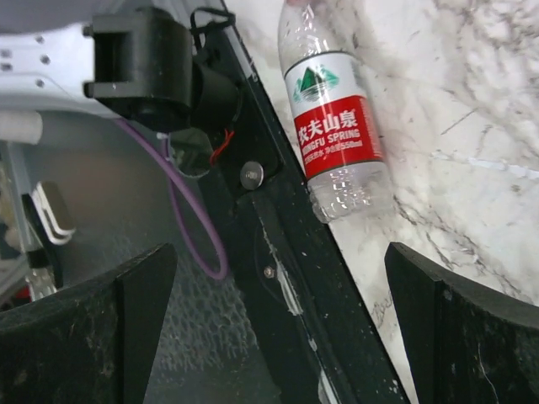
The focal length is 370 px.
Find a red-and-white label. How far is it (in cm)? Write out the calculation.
Pixel: (338, 136)
Edges: (316, 55), (344, 165)
Apparent span = sqrt((344 - 316)^2 + (165 - 55)^2) = 114 px
True span: about 8.8 cm
Distance = focal length * true span / apparent span = 370 * 8.8 / 114 = 28.6 cm
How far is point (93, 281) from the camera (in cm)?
10.3
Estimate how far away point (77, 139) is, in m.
0.573
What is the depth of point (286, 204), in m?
0.364
